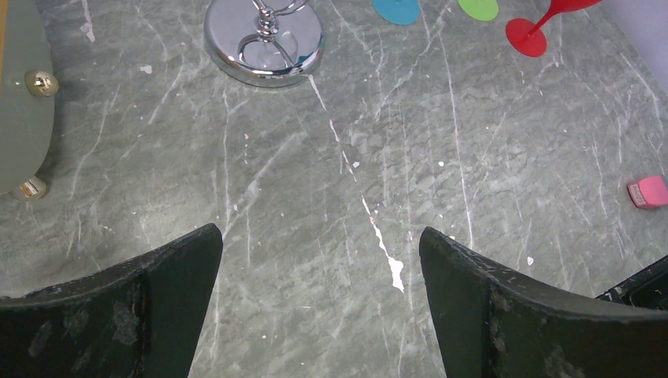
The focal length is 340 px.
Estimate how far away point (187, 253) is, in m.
0.11
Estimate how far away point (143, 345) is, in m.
0.09
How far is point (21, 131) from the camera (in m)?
0.27
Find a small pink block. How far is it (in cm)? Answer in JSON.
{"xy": [647, 190], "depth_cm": 47.0}
